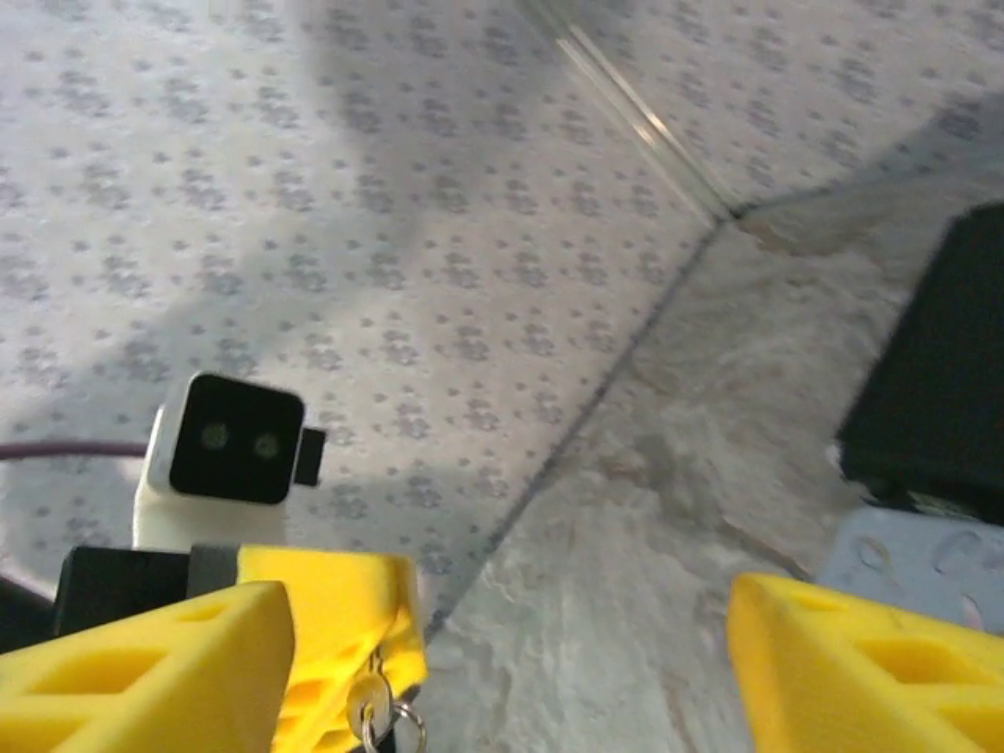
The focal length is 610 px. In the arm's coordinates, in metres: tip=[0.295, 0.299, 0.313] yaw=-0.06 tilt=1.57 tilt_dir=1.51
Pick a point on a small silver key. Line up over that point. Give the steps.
Small silver key: pixel (372, 714)
Spot straight below the gripper: below the image
Gap right in the image ≈ -0.075 m
Gap up in the image ≈ 0.034 m
Image right, in the arm's axes = (cos(yaw), sin(yaw)) = (cos(-0.06), sin(-0.06)) = (0.998, -0.060)
Image up, in the arm's axes = (-sin(yaw), cos(yaw)) = (0.060, 0.998)
Move = gap right × image right + gap up × image up = -0.075 × (0.998, -0.060) + 0.034 × (0.060, 0.998) = (-0.073, 0.038) m
Target = tip + move = (0.295, 0.299) + (-0.073, 0.038) = (0.222, 0.337) m
Length of the move = √((-0.073)² + 0.038²) = 0.082 m
Lined up before moving (within 0.02 m)? 0.082 ≥ 0.02, so no
